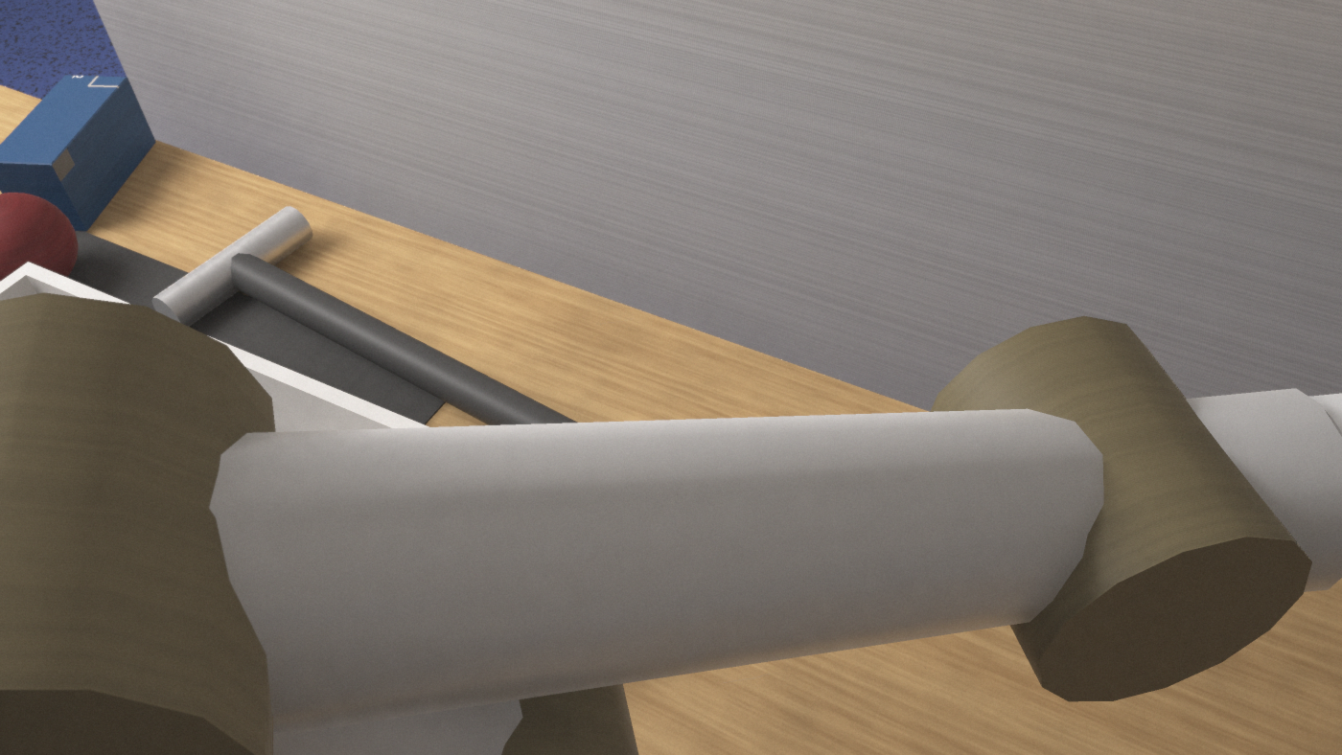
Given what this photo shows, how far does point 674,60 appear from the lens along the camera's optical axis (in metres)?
0.952

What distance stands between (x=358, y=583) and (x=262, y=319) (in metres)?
0.527

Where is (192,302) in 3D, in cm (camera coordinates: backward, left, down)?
(-70.7, 30.2, -4.7)

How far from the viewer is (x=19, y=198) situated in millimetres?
716

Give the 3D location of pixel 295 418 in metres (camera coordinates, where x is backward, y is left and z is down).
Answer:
(-0.596, 0.200, 0.022)

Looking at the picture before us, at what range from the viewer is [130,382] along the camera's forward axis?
23.8 centimetres

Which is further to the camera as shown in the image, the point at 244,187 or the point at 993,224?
the point at 993,224

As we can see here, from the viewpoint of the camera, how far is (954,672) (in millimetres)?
529

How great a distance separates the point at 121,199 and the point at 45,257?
0.398 ft

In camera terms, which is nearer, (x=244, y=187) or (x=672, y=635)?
(x=672, y=635)

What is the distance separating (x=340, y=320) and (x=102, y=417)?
0.464m

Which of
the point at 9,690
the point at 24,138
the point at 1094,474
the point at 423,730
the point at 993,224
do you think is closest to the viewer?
the point at 9,690

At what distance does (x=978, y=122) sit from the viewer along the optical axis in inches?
33.26

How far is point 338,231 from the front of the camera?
2.577ft

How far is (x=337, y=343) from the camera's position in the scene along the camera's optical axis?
691 mm

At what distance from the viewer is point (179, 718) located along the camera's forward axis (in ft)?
0.653

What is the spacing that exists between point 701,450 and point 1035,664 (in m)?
0.150

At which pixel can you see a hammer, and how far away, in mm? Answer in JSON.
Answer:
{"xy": [340, 322], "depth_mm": 681}
